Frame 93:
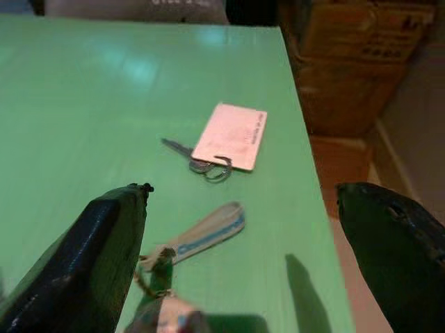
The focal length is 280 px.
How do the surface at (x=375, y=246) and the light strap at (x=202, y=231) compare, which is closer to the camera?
When the surface at (x=375, y=246) and the light strap at (x=202, y=231) are compared by distance to the camera, the closer is the surface at (x=375, y=246).
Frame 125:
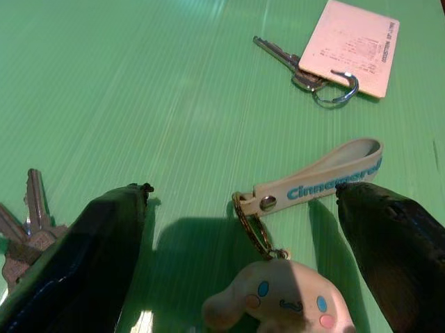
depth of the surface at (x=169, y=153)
The surface at (x=169, y=153) is at a depth of 126 millimetres.
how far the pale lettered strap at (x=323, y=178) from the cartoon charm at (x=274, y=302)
The vector from the pale lettered strap at (x=323, y=178) to the cartoon charm at (x=274, y=302) has a length of 54 millimetres.
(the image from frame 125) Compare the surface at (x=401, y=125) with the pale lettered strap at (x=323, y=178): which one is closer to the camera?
Out of the surface at (x=401, y=125) and the pale lettered strap at (x=323, y=178), closest to the camera is the pale lettered strap at (x=323, y=178).
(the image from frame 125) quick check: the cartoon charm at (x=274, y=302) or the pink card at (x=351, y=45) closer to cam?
Of the pink card at (x=351, y=45) and the cartoon charm at (x=274, y=302), the one nearer the lens is the cartoon charm.
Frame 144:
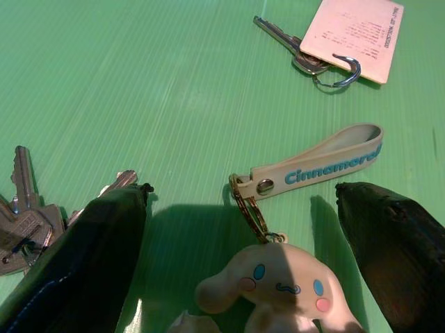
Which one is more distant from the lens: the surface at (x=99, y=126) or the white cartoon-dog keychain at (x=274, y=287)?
For the surface at (x=99, y=126) versus the white cartoon-dog keychain at (x=274, y=287), the deeper object is the surface at (x=99, y=126).
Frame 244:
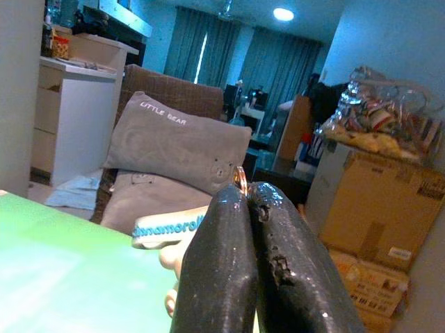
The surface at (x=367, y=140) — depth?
From where the picture was taken, the surface at (x=367, y=140) is about 946 millimetres away.
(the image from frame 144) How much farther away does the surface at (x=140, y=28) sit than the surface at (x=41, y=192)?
Along the optical axis, the surface at (x=140, y=28) lies beyond the surface at (x=41, y=192) by 42 millimetres.
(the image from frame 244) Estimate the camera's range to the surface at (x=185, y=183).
In camera coordinates, the surface at (x=185, y=183) has a depth of 878 millimetres.
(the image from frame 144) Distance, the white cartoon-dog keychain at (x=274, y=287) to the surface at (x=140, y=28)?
The 3D distance between the white cartoon-dog keychain at (x=274, y=287) and the surface at (x=140, y=28) comes to 142 millimetres.
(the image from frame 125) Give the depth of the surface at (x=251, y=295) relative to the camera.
The distance between the lens and the surface at (x=251, y=295) is 86 millimetres.
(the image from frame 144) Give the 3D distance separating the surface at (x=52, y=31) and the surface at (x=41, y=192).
Measured point to point, the surface at (x=52, y=31) and the surface at (x=41, y=192) are 89 millimetres apart.
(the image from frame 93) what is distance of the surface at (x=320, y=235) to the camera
From the lens, the surface at (x=320, y=235) is about 174 millimetres away.
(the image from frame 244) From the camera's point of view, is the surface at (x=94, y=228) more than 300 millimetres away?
Yep
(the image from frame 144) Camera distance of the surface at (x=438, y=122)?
The range from the camera to the surface at (x=438, y=122) is 136 millimetres.
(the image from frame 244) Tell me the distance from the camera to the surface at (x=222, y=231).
The estimated depth of the surface at (x=222, y=231) from the camera is 64 millimetres.
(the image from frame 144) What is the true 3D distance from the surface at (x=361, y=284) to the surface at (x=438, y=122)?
The surface at (x=361, y=284) and the surface at (x=438, y=122) sit about 92 millimetres from each other.
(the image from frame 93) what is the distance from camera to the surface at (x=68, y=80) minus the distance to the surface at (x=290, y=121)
The difference in camera distance, the surface at (x=68, y=80) minus the surface at (x=290, y=121), is 44 millimetres.
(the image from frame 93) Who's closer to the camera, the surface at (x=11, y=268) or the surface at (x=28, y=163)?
When the surface at (x=11, y=268) and the surface at (x=28, y=163) are compared by distance to the camera, the closer is the surface at (x=11, y=268).
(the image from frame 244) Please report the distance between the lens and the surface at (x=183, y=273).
The range from the camera to the surface at (x=183, y=273) is 61 millimetres.
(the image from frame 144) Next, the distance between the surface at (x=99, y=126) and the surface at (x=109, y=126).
Taking depth into account, the surface at (x=99, y=126) and the surface at (x=109, y=126) are 4 millimetres apart.
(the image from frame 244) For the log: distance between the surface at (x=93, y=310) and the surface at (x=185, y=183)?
The surface at (x=93, y=310) and the surface at (x=185, y=183) sit about 545 millimetres from each other.
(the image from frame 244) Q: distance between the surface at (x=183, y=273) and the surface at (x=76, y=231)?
The distance from the surface at (x=183, y=273) to the surface at (x=76, y=231) is 524 millimetres.
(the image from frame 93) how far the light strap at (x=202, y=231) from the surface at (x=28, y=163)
A straight line from the light strap at (x=202, y=231) to the surface at (x=28, y=163) would be 149 millimetres long.
